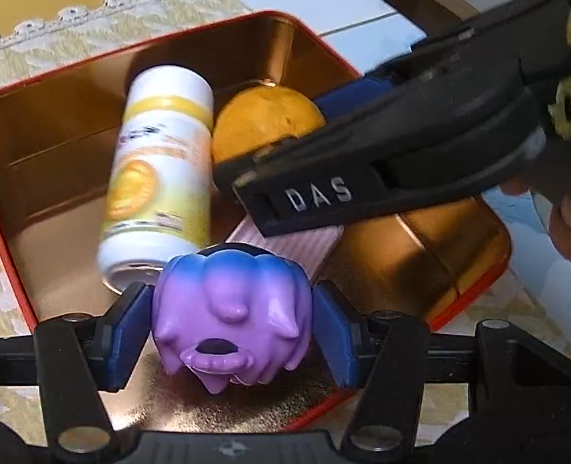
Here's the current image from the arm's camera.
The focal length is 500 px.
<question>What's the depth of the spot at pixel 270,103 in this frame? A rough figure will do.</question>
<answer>0.22 m</answer>
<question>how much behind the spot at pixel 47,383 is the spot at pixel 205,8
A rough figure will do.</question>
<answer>0.27 m</answer>
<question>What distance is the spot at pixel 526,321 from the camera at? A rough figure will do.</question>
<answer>0.25 m</answer>
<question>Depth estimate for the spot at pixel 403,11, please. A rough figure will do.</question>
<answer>1.80 m</answer>
